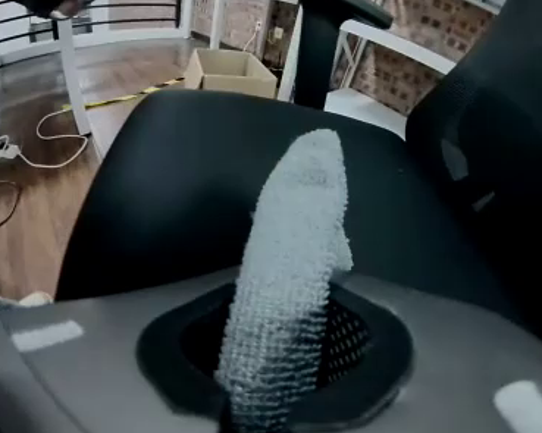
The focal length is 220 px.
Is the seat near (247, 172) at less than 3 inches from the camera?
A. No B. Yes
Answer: A
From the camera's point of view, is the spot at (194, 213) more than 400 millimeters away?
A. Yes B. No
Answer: B
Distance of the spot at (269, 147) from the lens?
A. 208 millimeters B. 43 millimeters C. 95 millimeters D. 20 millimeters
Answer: A
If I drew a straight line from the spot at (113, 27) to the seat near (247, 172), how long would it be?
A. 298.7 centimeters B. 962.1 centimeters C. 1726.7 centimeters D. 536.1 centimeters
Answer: A
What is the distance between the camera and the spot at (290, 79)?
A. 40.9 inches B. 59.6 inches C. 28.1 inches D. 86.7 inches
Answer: A
